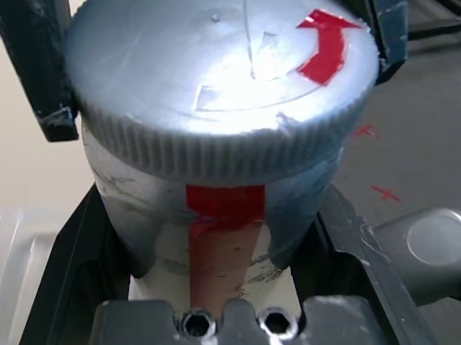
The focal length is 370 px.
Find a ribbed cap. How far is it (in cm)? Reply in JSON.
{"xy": [220, 72], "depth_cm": 5.9}
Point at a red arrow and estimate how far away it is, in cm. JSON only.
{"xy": [322, 66], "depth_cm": 5.9}
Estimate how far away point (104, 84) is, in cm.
5.9
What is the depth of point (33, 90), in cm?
6.4
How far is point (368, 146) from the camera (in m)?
1.105
